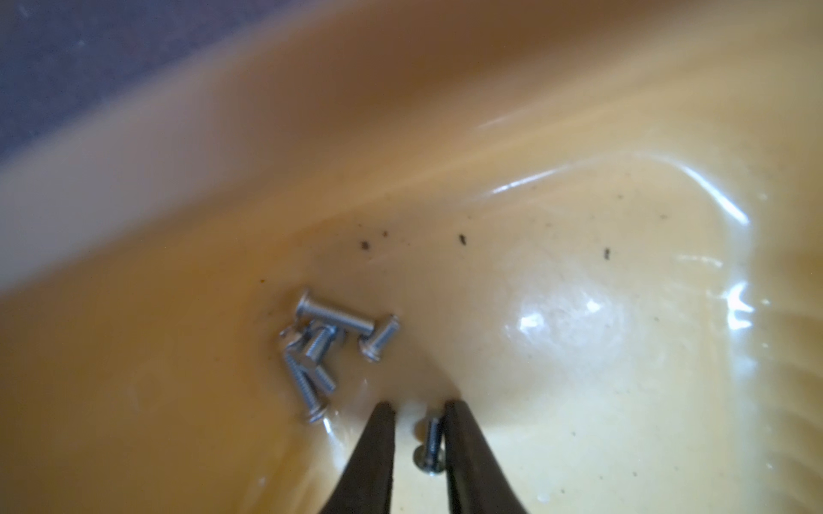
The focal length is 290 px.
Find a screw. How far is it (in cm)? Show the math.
Pixel: (373, 345)
Opposite edges: (365, 356), (391, 315)
Apparent size = sqrt((391 - 365)**2 + (356 - 315)**2) = 49 px
Actual size ~ 1.4 cm
Depth = focal length * actual size / apparent size = 290 * 1.4 / 49 = 8.3 cm
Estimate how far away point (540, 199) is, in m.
0.075
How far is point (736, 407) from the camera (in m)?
0.087
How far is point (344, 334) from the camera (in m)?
0.085
